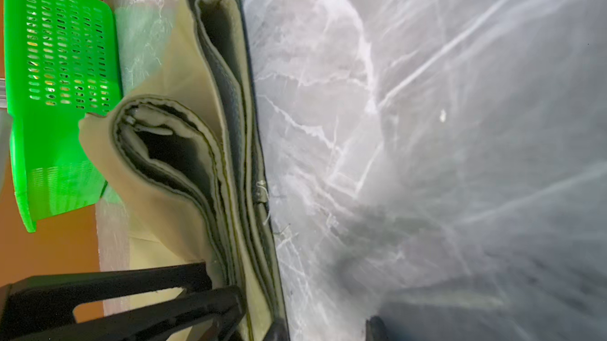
With pixel columns counted from the left edge, is the cloth seen at x=200, y=171's column minus the centre column positive or negative? Answer: negative
If the photo were flipped vertically, which side would the basket seen at x=58, y=25 be on, right or left? Answer: left
